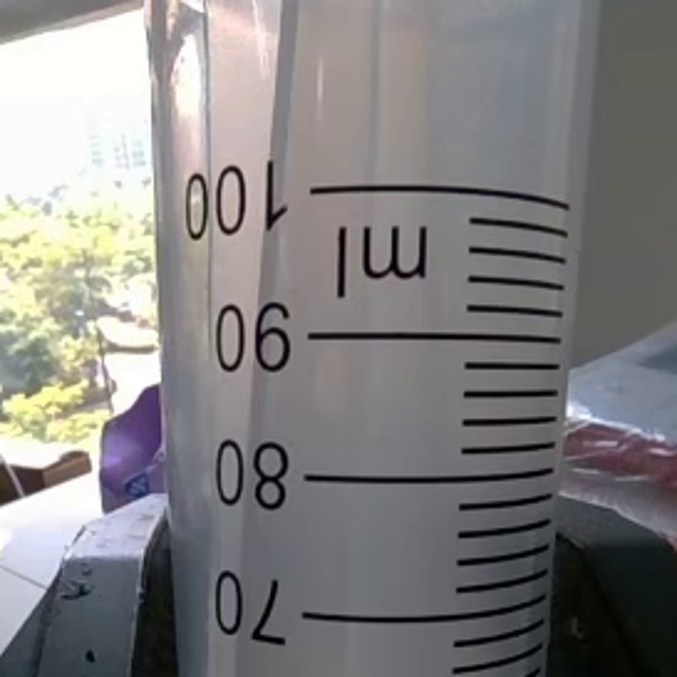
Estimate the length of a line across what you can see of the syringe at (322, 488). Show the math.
Physical size ≈ 3.0 cm
Opposite edges: (172, 488), (556, 488)
Apparent size = 556 − 172 = 384 px
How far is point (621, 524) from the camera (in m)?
0.082
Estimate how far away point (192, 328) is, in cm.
7.4
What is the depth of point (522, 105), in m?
0.066
